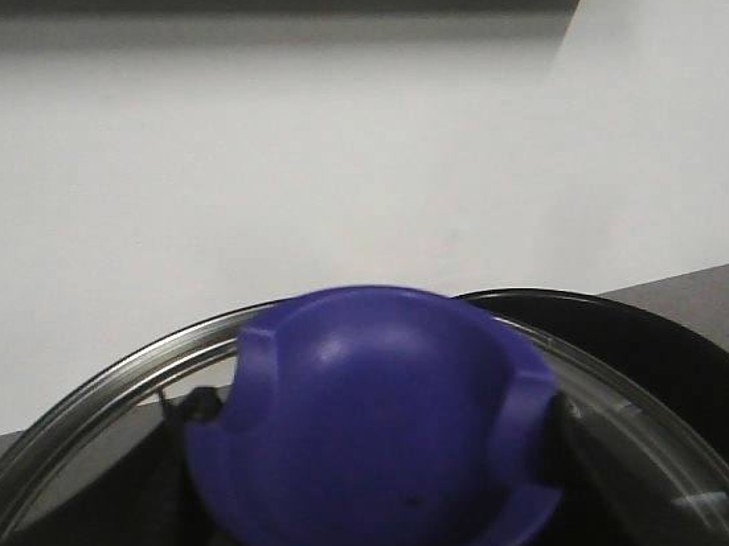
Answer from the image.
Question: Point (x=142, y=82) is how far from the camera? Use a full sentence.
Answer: Point (x=142, y=82) appears at a camera distance of 41.3cm.

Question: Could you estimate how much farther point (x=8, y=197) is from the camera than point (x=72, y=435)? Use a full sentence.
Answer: From the camera, point (x=8, y=197) is more distant than point (x=72, y=435) by 24.1cm.

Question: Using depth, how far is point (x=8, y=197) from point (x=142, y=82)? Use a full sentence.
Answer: The distance of point (x=8, y=197) from point (x=142, y=82) is about 10.8cm.

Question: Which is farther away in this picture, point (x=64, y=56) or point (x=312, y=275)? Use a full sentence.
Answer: In this photo, of point (x=64, y=56) and point (x=312, y=275), the more distant one is point (x=312, y=275).

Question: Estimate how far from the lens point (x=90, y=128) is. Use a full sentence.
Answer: The depth of point (x=90, y=128) is 41.1cm.

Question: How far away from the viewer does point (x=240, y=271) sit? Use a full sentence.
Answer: From where the picture was taken, point (x=240, y=271) is about 49.5cm away.

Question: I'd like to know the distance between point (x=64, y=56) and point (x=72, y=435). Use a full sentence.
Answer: Point (x=72, y=435) lies at a distance from point (x=64, y=56) of about 29.7cm.

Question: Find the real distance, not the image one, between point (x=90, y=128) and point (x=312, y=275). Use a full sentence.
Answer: The estimated distance from point (x=312, y=275) to point (x=90, y=128) is 19.4cm.

